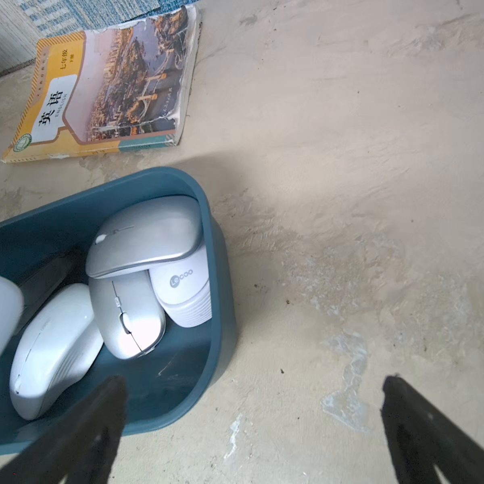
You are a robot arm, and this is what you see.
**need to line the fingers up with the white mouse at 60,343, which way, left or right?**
left

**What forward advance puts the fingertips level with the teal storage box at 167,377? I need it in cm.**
9.1 centimetres

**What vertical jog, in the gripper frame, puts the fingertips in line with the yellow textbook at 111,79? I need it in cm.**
10.3 centimetres up

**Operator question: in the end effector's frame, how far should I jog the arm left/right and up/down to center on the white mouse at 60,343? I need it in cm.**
16.6 centimetres left, 9.0 centimetres down

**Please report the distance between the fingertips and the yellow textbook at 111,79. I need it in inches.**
15.6 inches

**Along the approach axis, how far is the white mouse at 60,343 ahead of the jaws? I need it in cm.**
10.6 centimetres

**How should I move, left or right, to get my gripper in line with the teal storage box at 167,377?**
left

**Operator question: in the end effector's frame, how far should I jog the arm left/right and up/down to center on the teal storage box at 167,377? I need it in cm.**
7.2 centimetres left, 10.7 centimetres down

